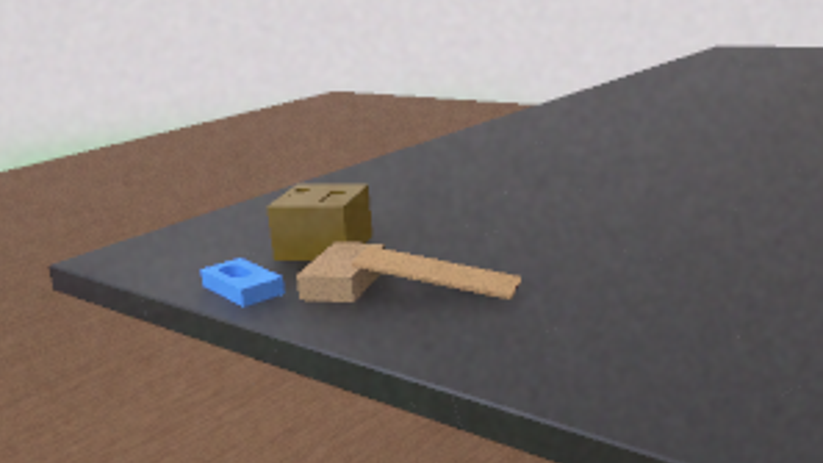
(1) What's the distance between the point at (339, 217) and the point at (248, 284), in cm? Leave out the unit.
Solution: 12.3
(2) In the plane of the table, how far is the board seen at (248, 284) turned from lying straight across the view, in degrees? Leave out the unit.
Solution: 52
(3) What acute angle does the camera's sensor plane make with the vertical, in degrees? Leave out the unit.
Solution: 17
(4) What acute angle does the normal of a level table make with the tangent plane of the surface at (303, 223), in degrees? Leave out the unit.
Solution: 0
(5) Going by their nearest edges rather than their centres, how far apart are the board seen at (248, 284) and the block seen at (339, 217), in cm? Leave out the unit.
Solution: 4.3
